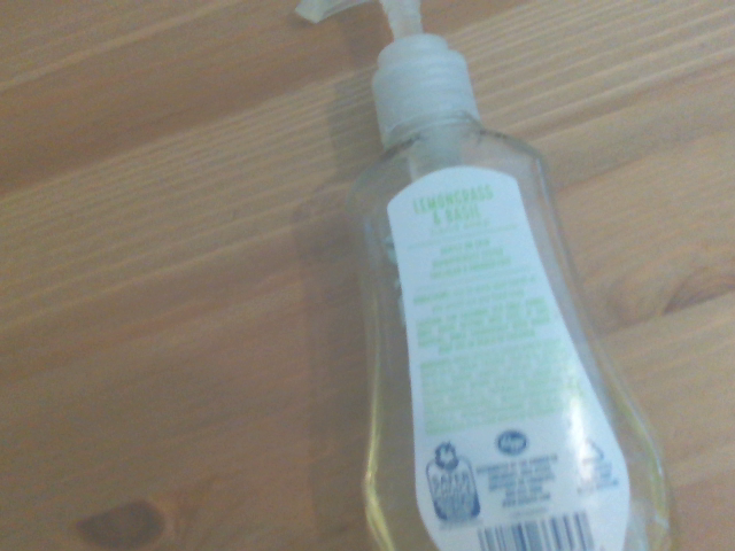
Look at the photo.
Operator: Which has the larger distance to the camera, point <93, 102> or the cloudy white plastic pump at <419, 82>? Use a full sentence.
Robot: Seen from the camera, of point <93, 102> and the cloudy white plastic pump at <419, 82> the further one is point <93, 102>.
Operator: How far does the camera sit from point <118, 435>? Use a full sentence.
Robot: Relative to the camera, point <118, 435> sits at a depth of 206 mm.
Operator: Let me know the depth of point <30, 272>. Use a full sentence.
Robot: Point <30, 272> appears at a camera distance of 216 mm.
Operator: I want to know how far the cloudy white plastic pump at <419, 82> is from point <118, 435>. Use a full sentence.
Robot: Point <118, 435> lies at a distance from the cloudy white plastic pump at <419, 82> of about 134 mm.
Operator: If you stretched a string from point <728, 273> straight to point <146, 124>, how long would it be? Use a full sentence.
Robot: Going straight from point <728, 273> to point <146, 124> covers 181 mm.
